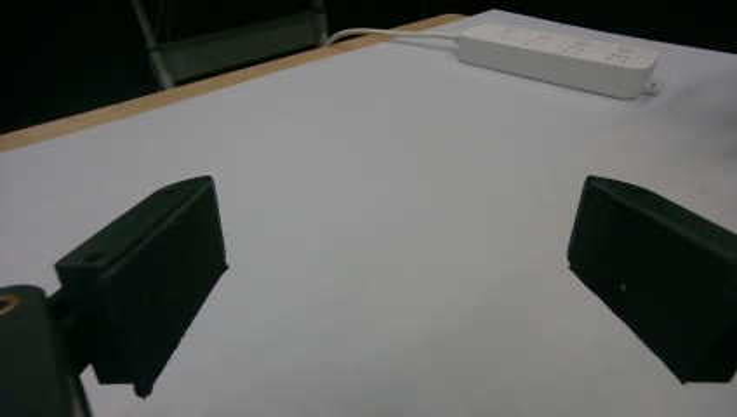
(1) how long the power strip @ (607, 68) in real life
(Unit: millimetres) Leave out the unit.
Solution: 201
(2) Depth to the power strip @ (607, 68), please. (Unit: millimetres) Leave out the unit.
Solution: 369
